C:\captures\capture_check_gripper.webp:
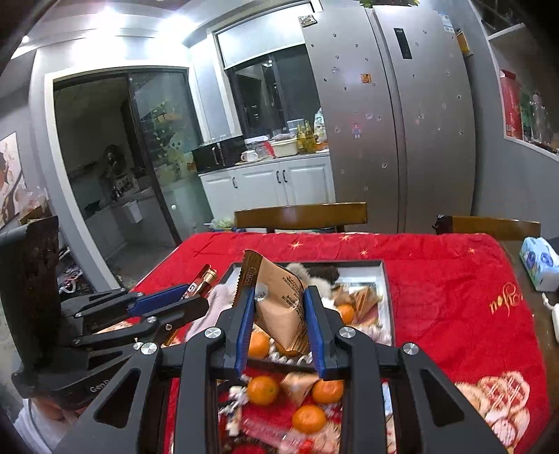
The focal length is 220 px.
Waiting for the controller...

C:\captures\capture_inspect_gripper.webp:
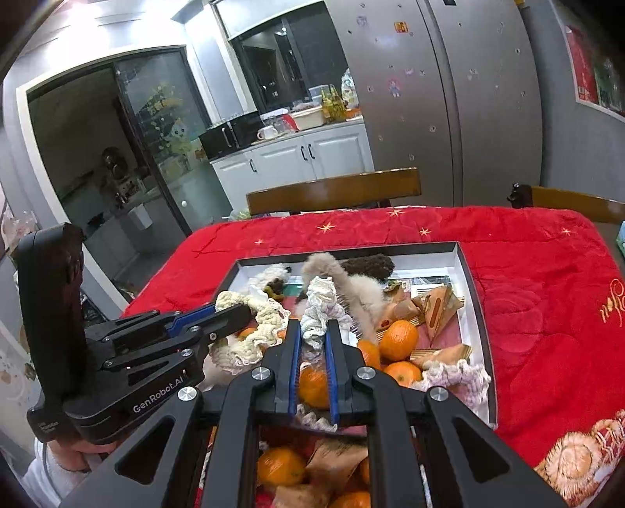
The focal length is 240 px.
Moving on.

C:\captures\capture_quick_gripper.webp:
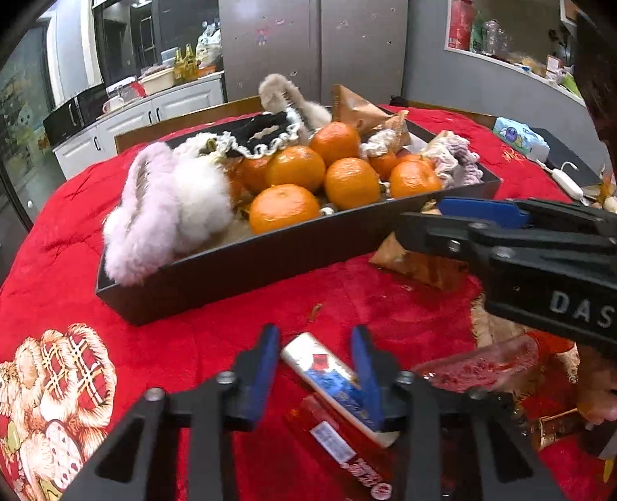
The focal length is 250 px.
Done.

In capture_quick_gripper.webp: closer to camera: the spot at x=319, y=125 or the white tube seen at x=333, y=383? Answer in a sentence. It's the white tube seen at x=333, y=383.
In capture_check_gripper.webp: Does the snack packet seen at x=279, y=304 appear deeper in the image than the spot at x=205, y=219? no
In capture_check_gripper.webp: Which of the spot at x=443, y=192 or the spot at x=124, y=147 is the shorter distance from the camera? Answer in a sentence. The nearer one is the spot at x=443, y=192.
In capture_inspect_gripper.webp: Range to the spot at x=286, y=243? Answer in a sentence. It's roughly 433 millimetres from the lens.
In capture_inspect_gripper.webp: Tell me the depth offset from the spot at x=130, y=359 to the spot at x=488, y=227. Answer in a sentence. The spot at x=488, y=227 is farther by 202 millimetres.
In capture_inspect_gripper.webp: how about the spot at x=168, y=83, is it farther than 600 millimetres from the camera yes
